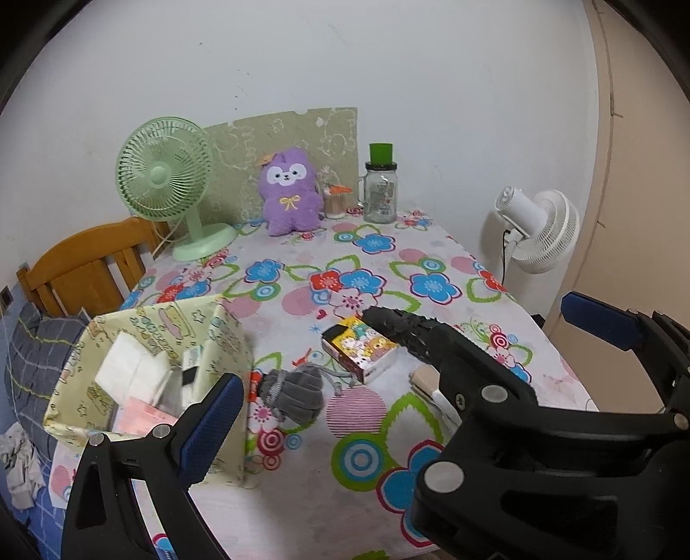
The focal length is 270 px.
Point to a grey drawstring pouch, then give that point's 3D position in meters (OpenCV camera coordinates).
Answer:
[298,390], at (-0.044, 0.080, 0.225)

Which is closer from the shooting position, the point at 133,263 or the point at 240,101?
the point at 240,101

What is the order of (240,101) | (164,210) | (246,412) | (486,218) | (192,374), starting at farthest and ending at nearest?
(486,218)
(240,101)
(164,210)
(246,412)
(192,374)

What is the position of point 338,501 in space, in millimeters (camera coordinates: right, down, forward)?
(-7, 162, 170)

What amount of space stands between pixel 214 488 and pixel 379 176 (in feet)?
1.972

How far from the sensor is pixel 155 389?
0.201 meters

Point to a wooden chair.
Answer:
(86, 267)

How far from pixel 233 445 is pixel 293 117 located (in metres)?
0.676

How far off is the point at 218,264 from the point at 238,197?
0.251 m

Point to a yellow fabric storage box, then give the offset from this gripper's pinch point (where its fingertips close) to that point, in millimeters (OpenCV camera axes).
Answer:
[147, 366], offset (-202, 32, 76)

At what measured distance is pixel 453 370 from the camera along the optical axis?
0.078m

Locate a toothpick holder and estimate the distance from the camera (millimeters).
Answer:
(335, 203), 609 millimeters

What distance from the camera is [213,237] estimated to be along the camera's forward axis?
0.549m

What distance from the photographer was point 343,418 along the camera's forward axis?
0.235 meters

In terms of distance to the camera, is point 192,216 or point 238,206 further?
point 238,206

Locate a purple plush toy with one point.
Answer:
(291, 192)

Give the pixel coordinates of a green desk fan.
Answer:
(168, 181)

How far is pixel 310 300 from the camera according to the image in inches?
14.94

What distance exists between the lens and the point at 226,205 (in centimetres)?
63.6

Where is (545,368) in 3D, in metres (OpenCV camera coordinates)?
(0.244, 0.083, 0.252)

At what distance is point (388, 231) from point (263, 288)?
0.988ft

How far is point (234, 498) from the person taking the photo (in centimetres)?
16.6

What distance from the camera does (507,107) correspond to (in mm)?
555
